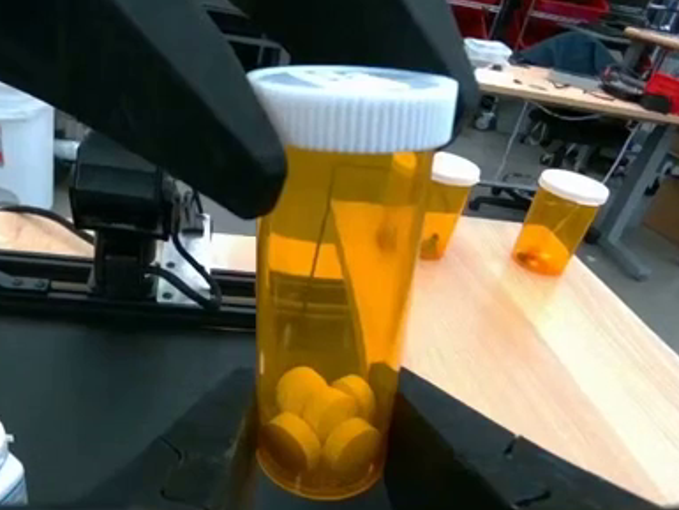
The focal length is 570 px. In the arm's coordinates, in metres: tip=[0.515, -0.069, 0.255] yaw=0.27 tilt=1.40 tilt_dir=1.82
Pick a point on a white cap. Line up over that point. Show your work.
White cap: at (355, 113)
Spot straight below the gripper: (313, 385)
Error right in the image: about -0.008 m (measured in the arm's xy plane; from this camera angle, the point appears right of the landing spot)
Error up in the image: about -0.020 m (measured in the arm's xy plane; from this camera angle, the point appears above the landing spot)
Image right, in the arm's axes = (cos(yaw), sin(yaw)) = (cos(0.27), sin(0.27)) = (0.964, 0.267)
Image up, in the arm's axes = (-sin(yaw), cos(yaw)) = (-0.267, 0.964)
Move = error right * image right + error up * image up = -0.008 * (0.964, 0.267) + (-0.020) * (-0.267, 0.964) = (-0.002, -0.021) m
New position = tip + move = (0.515, -0.069) + (-0.002, -0.021) = (0.513, -0.090) m
Distance to move = sqrt((-0.002)^2 + (-0.021)^2) = 0.021 m
Lined up already (within 0.02 m)? 0.021 >= 0.02, so no
